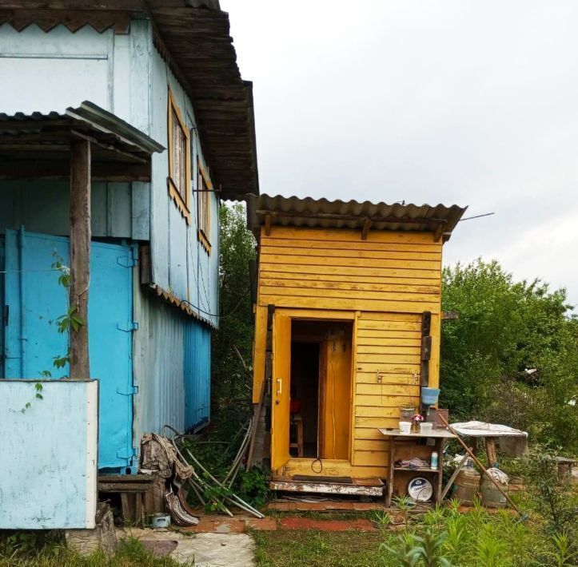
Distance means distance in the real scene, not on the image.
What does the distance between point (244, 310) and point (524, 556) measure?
43.3 ft

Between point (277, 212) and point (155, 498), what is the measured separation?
3848 millimetres

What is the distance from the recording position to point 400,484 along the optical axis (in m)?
7.91

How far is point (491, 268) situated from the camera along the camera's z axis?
80.6 feet

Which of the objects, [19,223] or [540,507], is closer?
[540,507]

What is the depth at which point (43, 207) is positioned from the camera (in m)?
6.60

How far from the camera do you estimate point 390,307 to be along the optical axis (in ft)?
27.2

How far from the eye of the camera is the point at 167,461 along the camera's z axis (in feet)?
22.9

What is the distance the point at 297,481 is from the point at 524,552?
3.80m

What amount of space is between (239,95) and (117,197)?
342 cm

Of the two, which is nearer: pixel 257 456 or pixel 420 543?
pixel 420 543

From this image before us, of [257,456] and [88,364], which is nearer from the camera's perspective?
[88,364]

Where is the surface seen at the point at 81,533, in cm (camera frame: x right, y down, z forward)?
(-171, 207, 495)

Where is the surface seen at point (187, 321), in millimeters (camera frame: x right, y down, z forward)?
(-1829, 684, 10773)

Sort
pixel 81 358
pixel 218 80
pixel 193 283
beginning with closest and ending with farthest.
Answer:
1. pixel 81 358
2. pixel 218 80
3. pixel 193 283

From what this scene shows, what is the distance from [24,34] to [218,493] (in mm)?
5964

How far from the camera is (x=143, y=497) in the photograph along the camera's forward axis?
6484mm

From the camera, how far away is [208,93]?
944 cm

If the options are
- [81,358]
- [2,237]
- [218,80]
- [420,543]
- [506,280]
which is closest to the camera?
[420,543]

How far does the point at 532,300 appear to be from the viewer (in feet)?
69.1

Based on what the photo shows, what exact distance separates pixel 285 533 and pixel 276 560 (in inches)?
35.1

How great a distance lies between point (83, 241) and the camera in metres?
5.17

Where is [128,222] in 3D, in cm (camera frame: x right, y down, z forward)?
(-180, -69, 670)
